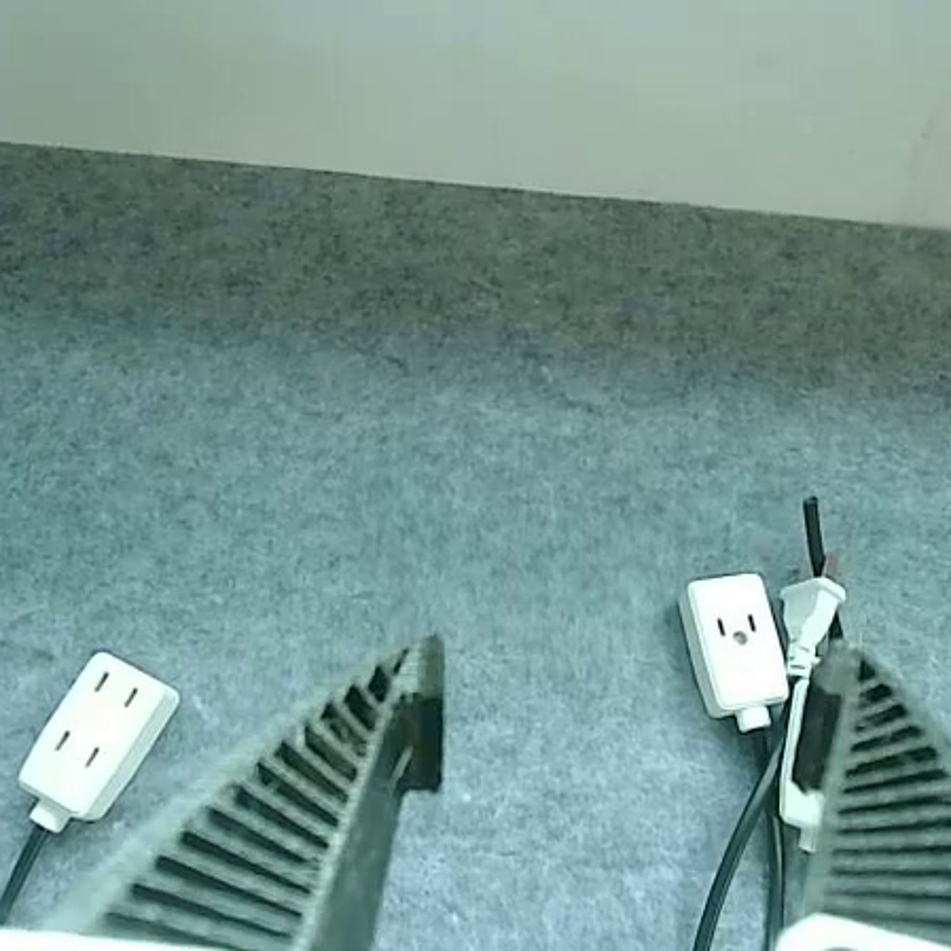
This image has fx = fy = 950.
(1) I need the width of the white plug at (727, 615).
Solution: 3.2 cm.
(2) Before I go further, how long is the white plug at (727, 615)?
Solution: 5.4 cm.
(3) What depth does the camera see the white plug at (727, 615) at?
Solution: 35.4 cm.
